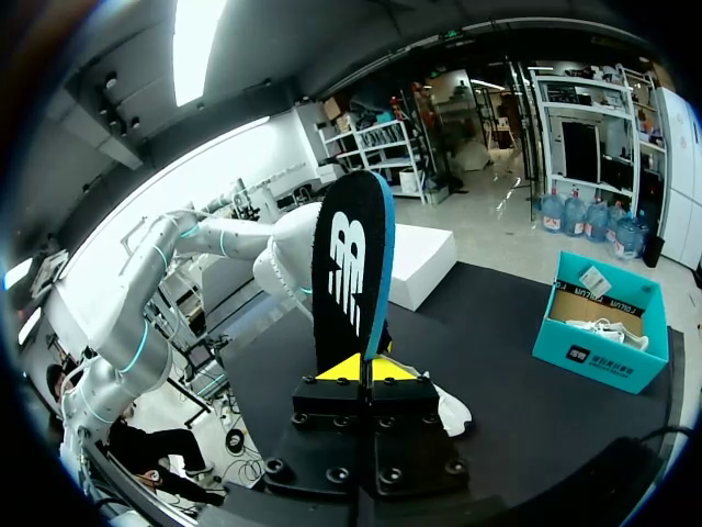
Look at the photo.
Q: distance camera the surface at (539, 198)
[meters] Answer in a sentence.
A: Along the camera's viewing axis, the surface at (539, 198) is 2.15 meters out.
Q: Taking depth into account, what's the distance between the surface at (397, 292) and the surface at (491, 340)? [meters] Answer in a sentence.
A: The surface at (491, 340) lies at a distance from the surface at (397, 292) of about 0.34 meters.
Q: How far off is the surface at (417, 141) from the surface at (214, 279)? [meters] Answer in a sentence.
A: The direct distance between the surface at (214, 279) and the surface at (417, 141) works out to 3.23 meters.
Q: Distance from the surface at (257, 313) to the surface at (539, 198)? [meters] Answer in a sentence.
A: In the real scene, the surface at (539, 198) and the surface at (257, 313) are separated by 3.11 meters, point to point.
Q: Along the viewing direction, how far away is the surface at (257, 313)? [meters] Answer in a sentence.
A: The z-distance from the camera to the surface at (257, 313) is 1.22 meters.
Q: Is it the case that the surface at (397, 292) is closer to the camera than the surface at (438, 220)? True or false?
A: True.
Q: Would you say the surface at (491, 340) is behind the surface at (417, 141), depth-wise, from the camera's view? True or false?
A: False.
